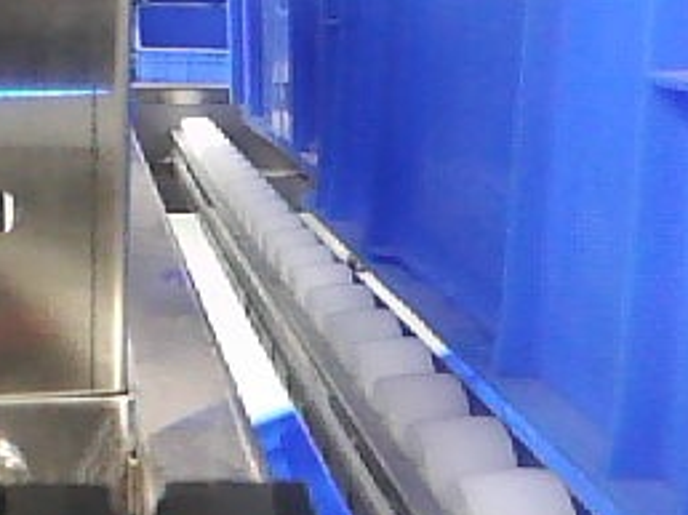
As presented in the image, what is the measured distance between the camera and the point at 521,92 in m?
0.326

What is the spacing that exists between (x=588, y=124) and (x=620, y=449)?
0.223ft

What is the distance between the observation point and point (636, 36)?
267 mm

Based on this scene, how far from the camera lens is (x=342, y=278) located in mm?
527

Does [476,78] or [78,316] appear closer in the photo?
[78,316]

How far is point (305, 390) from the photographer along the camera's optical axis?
1.625 feet

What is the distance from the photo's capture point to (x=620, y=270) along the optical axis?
274 mm

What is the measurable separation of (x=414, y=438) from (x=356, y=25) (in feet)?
0.561

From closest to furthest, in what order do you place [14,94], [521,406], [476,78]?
[14,94]
[521,406]
[476,78]

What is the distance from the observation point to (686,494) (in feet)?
0.820

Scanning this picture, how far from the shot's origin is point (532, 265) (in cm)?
32.0

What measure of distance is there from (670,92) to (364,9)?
242 mm

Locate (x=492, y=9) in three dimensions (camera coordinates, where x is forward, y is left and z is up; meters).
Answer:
(0.360, -0.039, 0.066)

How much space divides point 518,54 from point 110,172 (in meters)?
0.146

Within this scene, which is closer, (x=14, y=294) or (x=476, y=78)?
(x=14, y=294)

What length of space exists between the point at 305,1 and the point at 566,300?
0.995ft

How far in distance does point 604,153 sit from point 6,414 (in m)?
0.133

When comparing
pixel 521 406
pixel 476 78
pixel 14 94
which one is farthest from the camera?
pixel 476 78

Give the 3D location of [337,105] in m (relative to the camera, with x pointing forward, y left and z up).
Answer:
(0.511, 0.002, 0.059)

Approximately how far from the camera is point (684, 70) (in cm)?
24.7

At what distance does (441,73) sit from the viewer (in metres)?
0.405

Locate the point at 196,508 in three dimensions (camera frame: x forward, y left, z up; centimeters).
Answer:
(10.3, 1.2, -2.0)
